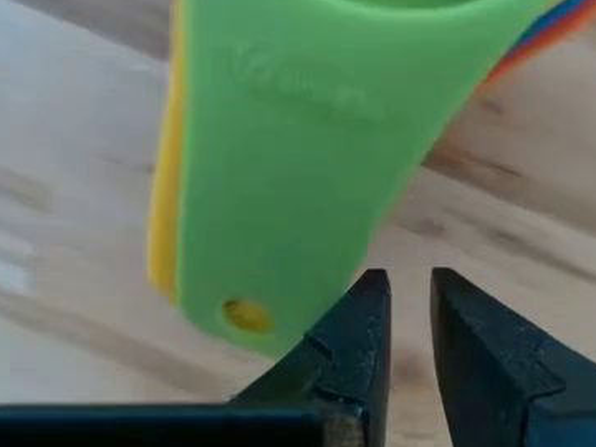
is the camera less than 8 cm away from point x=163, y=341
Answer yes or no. no
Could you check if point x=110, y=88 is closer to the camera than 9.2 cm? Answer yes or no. no
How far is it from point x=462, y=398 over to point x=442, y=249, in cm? 7.2
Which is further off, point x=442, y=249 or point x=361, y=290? point x=442, y=249
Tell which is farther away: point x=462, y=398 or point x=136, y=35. point x=136, y=35
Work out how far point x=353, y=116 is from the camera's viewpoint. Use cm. 8.1
